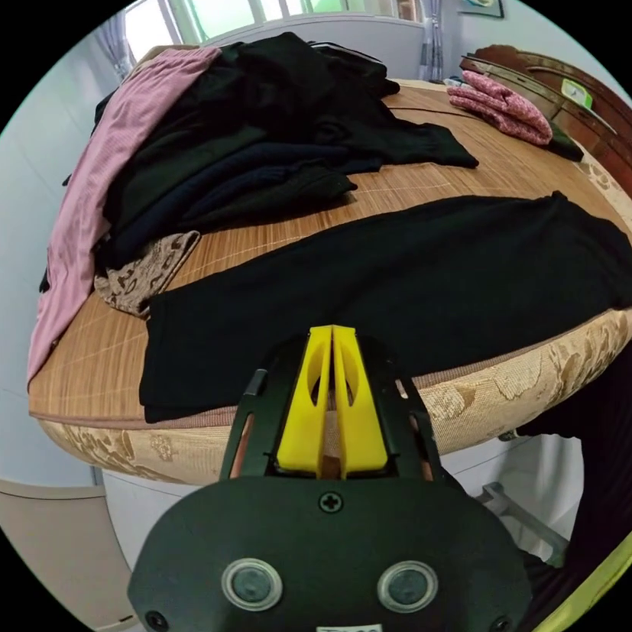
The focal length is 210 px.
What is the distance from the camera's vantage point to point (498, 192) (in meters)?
0.312

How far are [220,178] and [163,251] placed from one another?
18.1 centimetres

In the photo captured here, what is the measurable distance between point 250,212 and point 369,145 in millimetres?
288

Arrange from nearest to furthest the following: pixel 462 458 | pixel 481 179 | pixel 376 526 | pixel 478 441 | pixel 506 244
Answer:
pixel 376 526, pixel 478 441, pixel 506 244, pixel 481 179, pixel 462 458

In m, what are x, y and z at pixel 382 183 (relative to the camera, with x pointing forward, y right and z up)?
(0.354, 0.120, 0.253)

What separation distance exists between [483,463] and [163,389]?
1.175 metres

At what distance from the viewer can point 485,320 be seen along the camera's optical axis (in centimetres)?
20.4

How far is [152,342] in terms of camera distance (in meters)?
0.267

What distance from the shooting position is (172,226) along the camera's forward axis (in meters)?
0.350

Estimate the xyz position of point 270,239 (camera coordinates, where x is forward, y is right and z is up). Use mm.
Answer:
(319, -71, 118)

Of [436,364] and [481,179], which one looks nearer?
[436,364]

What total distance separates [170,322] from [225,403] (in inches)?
6.11

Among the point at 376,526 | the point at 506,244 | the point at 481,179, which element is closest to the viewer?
the point at 376,526

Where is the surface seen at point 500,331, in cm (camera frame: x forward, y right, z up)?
(19.6, 21.7, -1.3)

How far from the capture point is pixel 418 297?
9.06 inches

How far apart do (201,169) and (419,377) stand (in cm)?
47.0

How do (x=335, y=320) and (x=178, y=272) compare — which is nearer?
(x=335, y=320)

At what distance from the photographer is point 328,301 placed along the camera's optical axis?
245 mm

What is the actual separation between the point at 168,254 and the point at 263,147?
264 mm

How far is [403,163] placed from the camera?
378 mm

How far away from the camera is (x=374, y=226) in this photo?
0.291 metres

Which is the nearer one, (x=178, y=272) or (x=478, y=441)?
(x=478, y=441)

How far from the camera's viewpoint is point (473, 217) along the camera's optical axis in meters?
0.270
